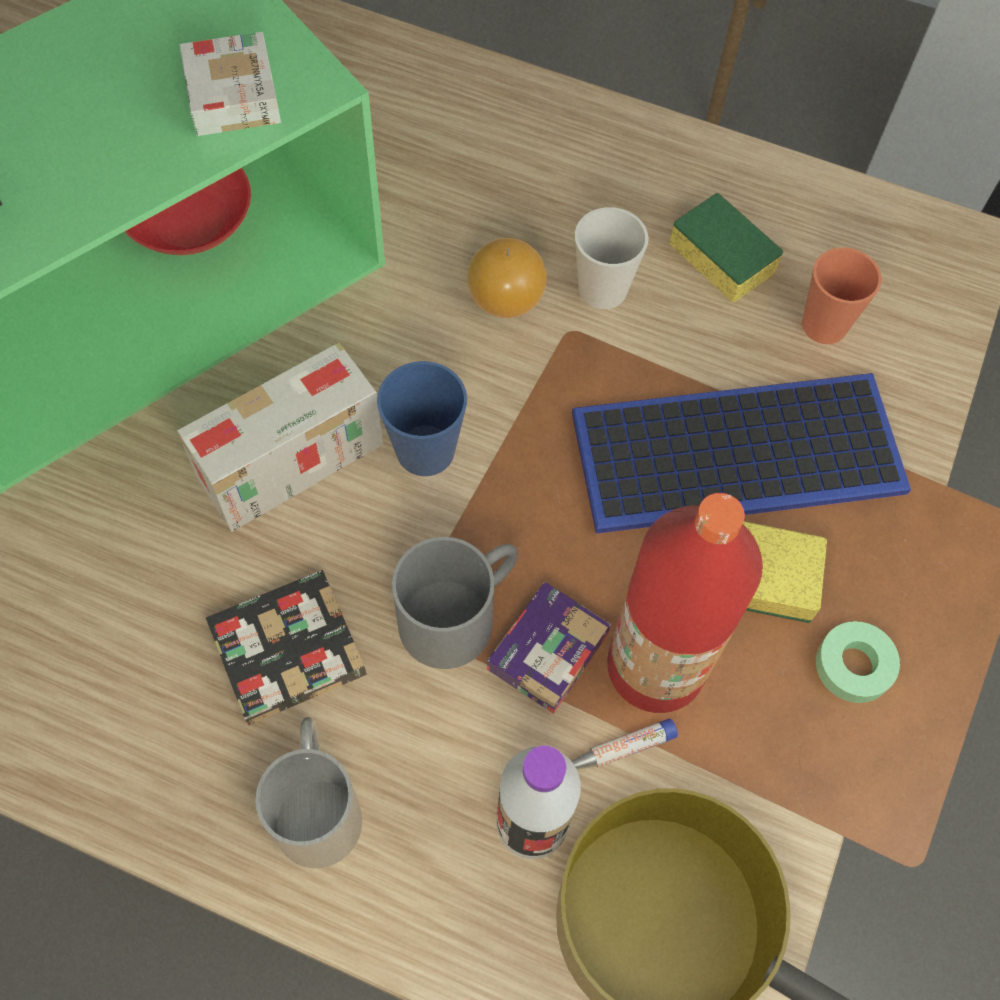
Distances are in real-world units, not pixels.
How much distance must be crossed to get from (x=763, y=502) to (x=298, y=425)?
17.02 inches

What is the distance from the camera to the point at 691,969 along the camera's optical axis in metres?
0.977

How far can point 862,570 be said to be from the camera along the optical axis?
1.136m

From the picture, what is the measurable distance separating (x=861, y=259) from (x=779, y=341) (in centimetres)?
11.2

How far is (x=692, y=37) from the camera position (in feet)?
8.712

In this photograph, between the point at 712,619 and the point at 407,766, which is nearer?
the point at 712,619

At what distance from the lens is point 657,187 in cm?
132.9

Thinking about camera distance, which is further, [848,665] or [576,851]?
[848,665]

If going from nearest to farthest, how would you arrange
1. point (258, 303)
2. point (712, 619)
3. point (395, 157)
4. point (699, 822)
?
point (712, 619) < point (699, 822) < point (258, 303) < point (395, 157)

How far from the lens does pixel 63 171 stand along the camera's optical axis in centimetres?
101.2

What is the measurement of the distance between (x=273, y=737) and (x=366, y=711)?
0.268 ft

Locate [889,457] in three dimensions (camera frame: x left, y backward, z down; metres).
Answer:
(-0.369, -1.169, -0.040)

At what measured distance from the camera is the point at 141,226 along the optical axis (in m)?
1.265

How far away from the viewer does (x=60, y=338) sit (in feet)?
3.998

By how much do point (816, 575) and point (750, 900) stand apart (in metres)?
0.285

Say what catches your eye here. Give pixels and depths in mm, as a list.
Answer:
- cup [423, 412]: 1171 mm
- box [229, 83]: 1021 mm

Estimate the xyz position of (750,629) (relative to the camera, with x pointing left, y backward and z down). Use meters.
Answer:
(-0.225, -1.108, 0.116)

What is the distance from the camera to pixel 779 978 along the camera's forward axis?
2.922ft
